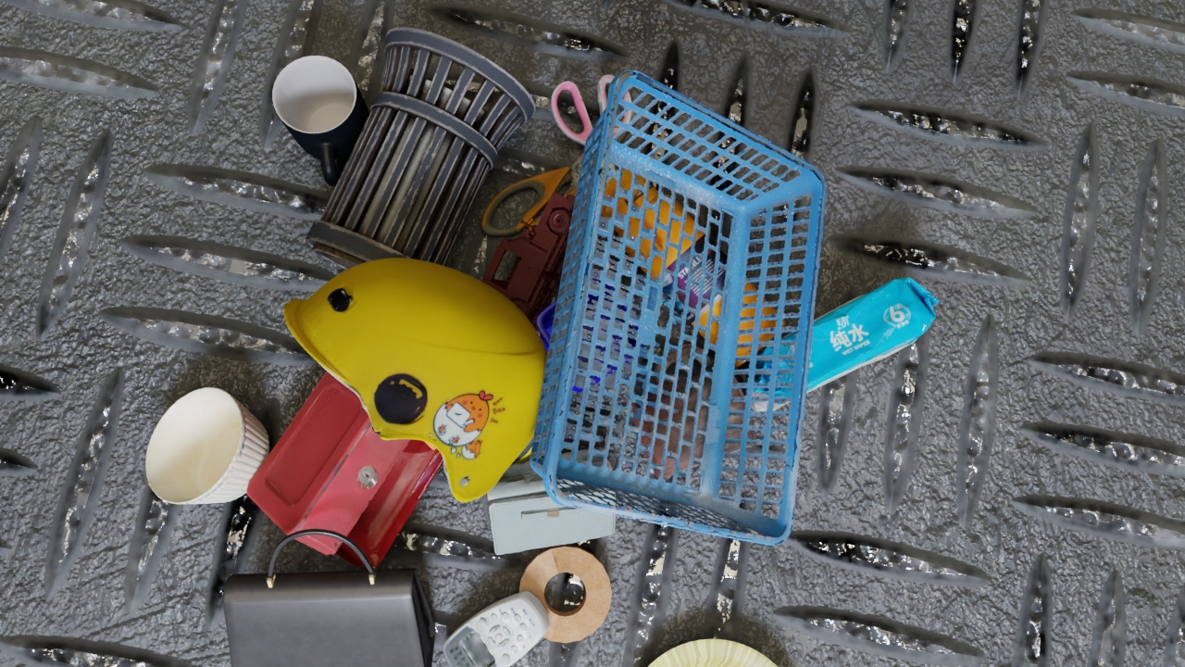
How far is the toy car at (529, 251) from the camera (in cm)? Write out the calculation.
Opposite edges: (574, 195), (493, 287)
True span ≈ 12.6 cm
Apparent span = sqrt((574 - 493)^2 + (287 - 195)^2) = 123 px
Focal length ≈ 850 px
Depth = focal length * true span / apparent span = 850 * 12.6 / 123 = 87.1 cm
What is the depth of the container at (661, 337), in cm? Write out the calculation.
Opposite edges: (720, 116), (651, 523)
True span ≈ 36.6 cm
Apparent span = sqrt((720 - 651)^2 + (523 - 116)^2) = 413 px
Depth = focal length * true span / apparent span = 850 * 36.6 / 413 = 75.3 cm
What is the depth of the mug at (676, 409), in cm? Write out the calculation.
Opposite edges: (687, 340), (663, 479)
True span ≈ 14.5 cm
Apparent span = sqrt((687 - 663)^2 + (479 - 340)^2) = 141 px
Depth = focal length * true span / apparent span = 850 * 14.5 / 141 = 87.4 cm
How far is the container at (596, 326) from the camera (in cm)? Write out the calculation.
Opposite edges: (552, 302), (600, 385)
True span ≈ 9.8 cm
Apparent span = sqrt((600 - 552)^2 + (385 - 302)^2) = 96 px
Depth = focal length * true span / apparent span = 850 * 9.8 / 96 = 86.8 cm
